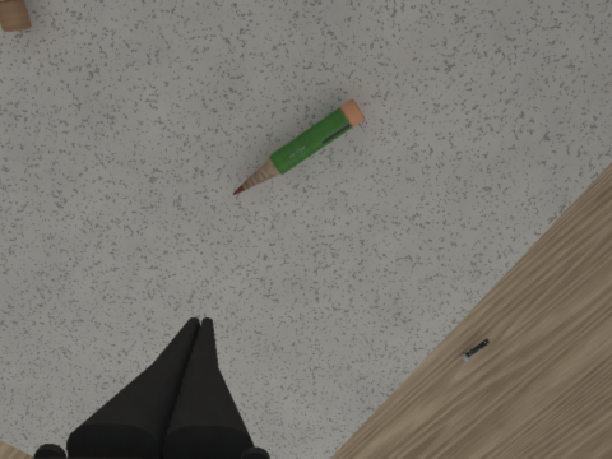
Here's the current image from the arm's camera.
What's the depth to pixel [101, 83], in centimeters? 29.8
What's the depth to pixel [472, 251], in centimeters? 34.3
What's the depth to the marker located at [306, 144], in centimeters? 30.1
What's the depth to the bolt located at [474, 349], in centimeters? 36.6
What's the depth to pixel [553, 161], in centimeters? 32.3
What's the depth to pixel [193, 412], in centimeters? 9.2
